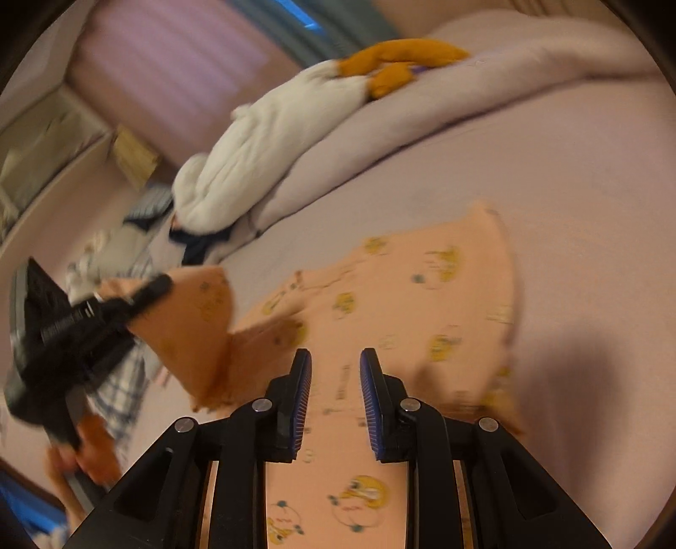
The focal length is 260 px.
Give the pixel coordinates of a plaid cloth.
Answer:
(118, 389)

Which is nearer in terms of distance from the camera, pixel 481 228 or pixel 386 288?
pixel 481 228

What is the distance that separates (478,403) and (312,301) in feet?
0.69

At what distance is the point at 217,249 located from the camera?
61.0 cm

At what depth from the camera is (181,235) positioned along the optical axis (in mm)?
583

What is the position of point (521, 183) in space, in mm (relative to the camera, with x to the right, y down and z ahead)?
(169, -100, 182)

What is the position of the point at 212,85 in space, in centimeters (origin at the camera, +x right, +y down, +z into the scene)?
(-59.3, -96.6, 83.1)

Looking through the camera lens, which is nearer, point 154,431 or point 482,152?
point 482,152

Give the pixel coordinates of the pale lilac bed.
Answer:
(571, 178)

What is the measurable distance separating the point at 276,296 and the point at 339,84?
0.40 meters

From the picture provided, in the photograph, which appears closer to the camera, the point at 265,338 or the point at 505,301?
the point at 505,301

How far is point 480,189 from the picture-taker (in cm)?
21.6

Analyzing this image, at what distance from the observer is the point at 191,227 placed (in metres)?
0.48

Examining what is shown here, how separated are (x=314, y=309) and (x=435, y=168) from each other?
0.750 ft

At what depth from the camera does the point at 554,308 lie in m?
0.12

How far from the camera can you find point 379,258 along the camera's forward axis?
0.26 metres

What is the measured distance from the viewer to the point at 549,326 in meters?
0.12

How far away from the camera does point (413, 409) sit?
0.238 ft

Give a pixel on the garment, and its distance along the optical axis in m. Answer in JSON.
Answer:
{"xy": [402, 304], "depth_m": 0.208}

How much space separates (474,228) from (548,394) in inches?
5.77
